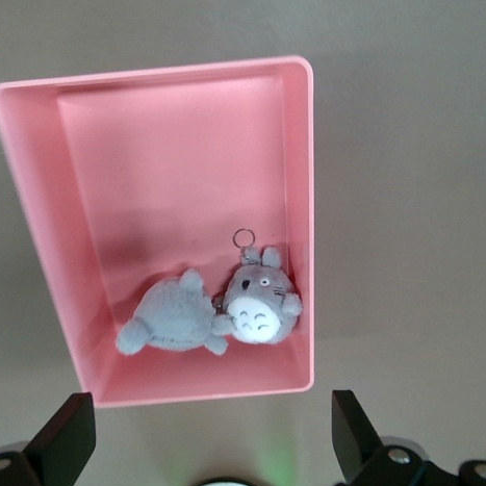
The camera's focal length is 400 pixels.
**Where is the pink bin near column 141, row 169 left-right relative to the gripper fingers, and how far?
(1) left: 88 millimetres
(2) right: 88 millimetres**
(1) left: 88 millimetres

**does the tool need to go right to center on the fuzzy grey plush animal near column 176, row 317
(1) No
(2) Yes**
(1) No

**Determine the axial distance between the fingertips and the fuzzy grey plush animal near column 176, row 317.
(1) 464 millimetres
(2) 249 millimetres**
(2) 249 millimetres

**What's the along-axis gap between the gripper tips and the pink bin?
(1) 267 millimetres
(2) 397 millimetres
(3) 121 millimetres
(4) 180 millimetres**
(1) 267 millimetres

